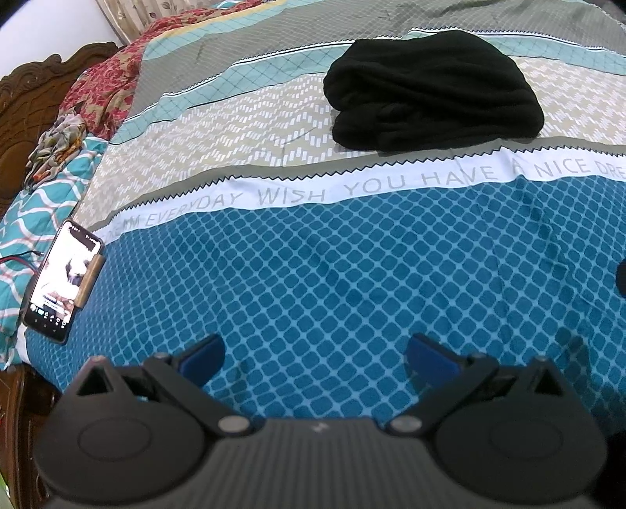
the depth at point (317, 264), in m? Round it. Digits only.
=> 0.20
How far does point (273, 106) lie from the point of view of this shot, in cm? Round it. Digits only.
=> 37
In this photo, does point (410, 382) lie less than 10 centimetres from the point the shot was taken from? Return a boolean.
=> False
